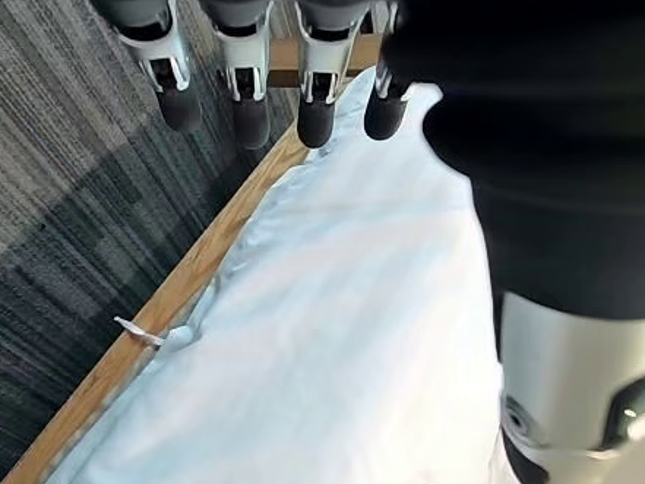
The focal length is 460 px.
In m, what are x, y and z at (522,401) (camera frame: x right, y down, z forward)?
(0.034, 0.027, 0.080)

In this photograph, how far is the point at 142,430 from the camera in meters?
0.446

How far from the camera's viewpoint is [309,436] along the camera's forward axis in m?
0.445

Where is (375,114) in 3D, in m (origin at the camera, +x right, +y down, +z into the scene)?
(0.020, -0.048, 0.171)

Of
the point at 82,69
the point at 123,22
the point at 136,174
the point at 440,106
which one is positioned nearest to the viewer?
the point at 440,106

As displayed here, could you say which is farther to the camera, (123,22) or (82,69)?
(82,69)

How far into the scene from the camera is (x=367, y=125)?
18.0cm

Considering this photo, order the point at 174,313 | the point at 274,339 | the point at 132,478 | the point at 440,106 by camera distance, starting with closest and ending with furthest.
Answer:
1. the point at 440,106
2. the point at 132,478
3. the point at 274,339
4. the point at 174,313

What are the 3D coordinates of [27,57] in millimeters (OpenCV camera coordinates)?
(-380, -238, 584)

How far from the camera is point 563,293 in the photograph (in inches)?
2.55

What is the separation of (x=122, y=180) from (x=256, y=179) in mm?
222

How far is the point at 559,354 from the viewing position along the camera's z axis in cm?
7.0

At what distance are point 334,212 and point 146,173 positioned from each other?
0.347 m

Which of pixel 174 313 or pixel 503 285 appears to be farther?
pixel 174 313

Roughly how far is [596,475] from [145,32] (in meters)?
0.139

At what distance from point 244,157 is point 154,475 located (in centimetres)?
63.2

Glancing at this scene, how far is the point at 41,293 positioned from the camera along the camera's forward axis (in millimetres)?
662

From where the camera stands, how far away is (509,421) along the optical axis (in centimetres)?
8.5

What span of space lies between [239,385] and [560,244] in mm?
451

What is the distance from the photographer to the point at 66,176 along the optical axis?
655 mm

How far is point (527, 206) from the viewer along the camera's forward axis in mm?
61

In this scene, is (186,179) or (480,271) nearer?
(480,271)

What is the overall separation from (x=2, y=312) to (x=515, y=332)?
2.400ft
